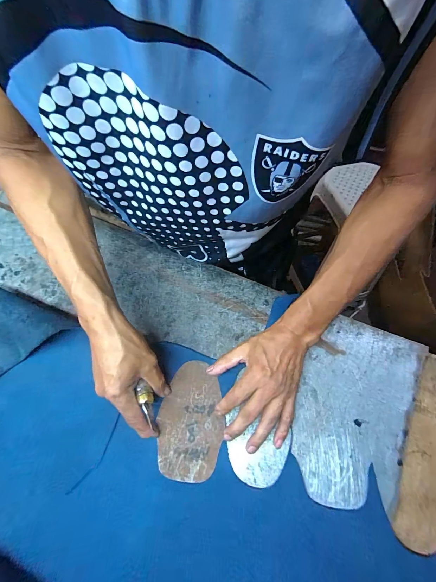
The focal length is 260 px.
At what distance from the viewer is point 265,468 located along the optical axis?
1.046ft

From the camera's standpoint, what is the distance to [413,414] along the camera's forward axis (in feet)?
1.116

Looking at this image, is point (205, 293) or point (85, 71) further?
point (205, 293)

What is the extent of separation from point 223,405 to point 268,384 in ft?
0.211

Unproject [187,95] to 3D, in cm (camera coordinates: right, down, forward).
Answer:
(-2.1, -13.6, 18.2)

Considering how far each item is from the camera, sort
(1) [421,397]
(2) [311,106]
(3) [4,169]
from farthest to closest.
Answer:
1. (1) [421,397]
2. (3) [4,169]
3. (2) [311,106]

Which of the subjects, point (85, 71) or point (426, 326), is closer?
point (85, 71)

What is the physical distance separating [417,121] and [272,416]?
32.4 centimetres

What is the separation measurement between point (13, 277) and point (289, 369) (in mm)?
461

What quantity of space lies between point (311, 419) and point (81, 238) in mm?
370

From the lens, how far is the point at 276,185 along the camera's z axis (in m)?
0.239

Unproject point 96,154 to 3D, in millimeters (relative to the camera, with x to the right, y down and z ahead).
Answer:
(-114, -128, 244)

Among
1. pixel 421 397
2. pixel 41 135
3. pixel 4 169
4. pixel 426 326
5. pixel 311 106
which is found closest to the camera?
pixel 311 106

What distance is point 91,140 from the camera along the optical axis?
22.9 centimetres

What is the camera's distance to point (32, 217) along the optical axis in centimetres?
29.5

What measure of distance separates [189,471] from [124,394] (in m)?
0.128

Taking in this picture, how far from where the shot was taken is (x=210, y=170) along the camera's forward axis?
235 mm

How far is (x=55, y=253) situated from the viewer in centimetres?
29.8

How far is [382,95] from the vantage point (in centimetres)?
18.4

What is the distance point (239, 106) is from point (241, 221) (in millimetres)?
120

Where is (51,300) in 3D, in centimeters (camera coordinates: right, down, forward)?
(-26.9, 1.6, 41.9)

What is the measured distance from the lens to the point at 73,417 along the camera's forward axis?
363 mm
